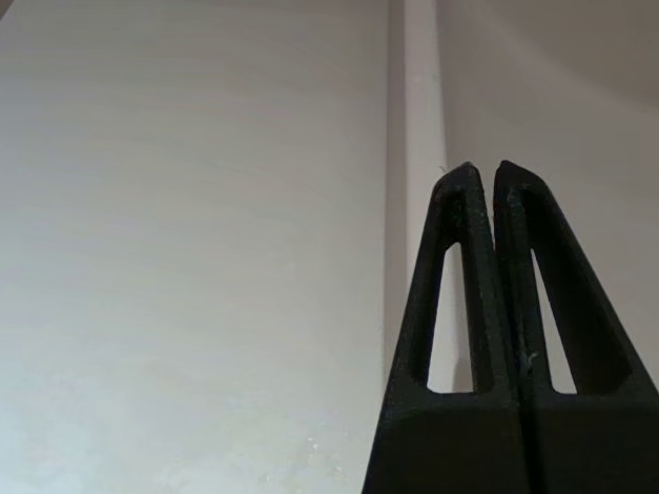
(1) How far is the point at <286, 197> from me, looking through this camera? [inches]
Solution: 12.6 in
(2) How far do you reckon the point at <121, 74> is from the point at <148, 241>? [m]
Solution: 0.120 m
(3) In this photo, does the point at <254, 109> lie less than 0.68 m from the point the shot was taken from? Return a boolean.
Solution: true
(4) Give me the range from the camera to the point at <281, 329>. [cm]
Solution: 27.5 cm
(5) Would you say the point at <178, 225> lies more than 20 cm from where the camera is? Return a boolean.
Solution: true
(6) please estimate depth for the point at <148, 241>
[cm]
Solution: 30.4 cm
